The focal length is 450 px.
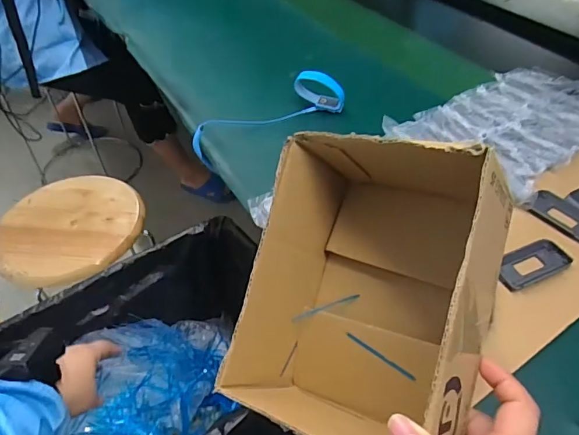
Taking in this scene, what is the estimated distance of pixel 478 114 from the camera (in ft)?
2.041

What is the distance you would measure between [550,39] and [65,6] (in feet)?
3.900

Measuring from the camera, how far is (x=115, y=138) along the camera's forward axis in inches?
69.45

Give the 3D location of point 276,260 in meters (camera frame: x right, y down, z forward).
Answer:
(-0.010, 0.033, 0.349)

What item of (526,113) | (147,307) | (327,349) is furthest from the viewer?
(147,307)

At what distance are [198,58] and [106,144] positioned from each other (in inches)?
41.48

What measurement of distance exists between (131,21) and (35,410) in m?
0.780

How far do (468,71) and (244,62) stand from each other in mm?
380

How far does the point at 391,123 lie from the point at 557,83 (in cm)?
27.7

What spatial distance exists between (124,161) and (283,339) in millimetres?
1500

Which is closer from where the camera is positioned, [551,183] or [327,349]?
[327,349]

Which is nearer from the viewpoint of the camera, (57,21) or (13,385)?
(13,385)

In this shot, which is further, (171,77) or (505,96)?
(171,77)

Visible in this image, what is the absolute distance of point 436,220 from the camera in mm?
351

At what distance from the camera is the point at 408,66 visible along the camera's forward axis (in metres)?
0.765

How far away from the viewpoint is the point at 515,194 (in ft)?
1.663

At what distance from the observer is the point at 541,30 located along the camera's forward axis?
0.859 meters

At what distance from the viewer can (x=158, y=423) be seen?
645mm

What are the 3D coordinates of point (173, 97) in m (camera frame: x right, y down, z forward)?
(-0.187, -0.195, 0.733)

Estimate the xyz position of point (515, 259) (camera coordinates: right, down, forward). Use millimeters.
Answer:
(231, 42, 462)

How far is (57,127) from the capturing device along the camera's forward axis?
5.599 feet

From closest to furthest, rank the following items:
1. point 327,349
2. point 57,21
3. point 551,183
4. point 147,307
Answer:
point 327,349 → point 551,183 → point 147,307 → point 57,21

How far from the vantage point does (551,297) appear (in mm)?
429
